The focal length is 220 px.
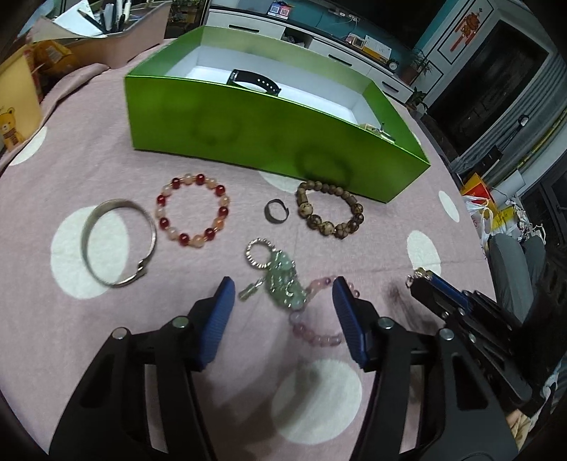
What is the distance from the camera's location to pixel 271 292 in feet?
0.45

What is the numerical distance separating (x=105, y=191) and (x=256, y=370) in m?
0.17

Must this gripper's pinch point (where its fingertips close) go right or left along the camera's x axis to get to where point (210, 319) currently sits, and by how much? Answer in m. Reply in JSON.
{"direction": "left", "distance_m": 0.029}

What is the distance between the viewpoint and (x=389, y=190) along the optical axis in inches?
8.42

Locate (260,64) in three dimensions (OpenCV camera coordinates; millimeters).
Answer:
(-34, -238, 259)

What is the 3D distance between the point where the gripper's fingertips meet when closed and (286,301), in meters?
0.01

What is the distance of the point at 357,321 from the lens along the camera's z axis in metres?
0.08

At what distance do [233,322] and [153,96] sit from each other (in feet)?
0.53

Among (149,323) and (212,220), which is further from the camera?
(212,220)

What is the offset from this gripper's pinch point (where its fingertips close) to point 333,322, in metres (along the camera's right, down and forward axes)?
(0.037, 0.036, 0.014)

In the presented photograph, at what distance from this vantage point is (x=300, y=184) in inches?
7.57

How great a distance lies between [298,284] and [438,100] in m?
3.13

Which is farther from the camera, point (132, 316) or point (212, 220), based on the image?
point (212, 220)

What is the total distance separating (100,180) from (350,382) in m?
0.25

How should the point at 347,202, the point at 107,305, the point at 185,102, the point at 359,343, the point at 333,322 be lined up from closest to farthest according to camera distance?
1. the point at 359,343
2. the point at 107,305
3. the point at 185,102
4. the point at 333,322
5. the point at 347,202

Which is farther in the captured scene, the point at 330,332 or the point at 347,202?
the point at 347,202

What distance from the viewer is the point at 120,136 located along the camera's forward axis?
152 mm

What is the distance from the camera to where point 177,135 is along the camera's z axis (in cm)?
14.7

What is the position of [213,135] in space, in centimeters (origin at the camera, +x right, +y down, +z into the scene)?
(-5.3, -6.8, 15.1)

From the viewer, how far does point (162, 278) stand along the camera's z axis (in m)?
0.12

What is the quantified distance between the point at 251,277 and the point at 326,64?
0.31 metres

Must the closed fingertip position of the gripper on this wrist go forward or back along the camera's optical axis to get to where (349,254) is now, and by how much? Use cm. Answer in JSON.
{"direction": "forward", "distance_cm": 5.0}

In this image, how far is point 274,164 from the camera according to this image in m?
0.18

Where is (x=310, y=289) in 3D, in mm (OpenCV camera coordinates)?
(19, 46, 149)

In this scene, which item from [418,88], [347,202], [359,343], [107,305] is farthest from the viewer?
[418,88]

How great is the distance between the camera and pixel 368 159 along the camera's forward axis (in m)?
0.17

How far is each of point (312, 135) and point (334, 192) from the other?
69 millimetres
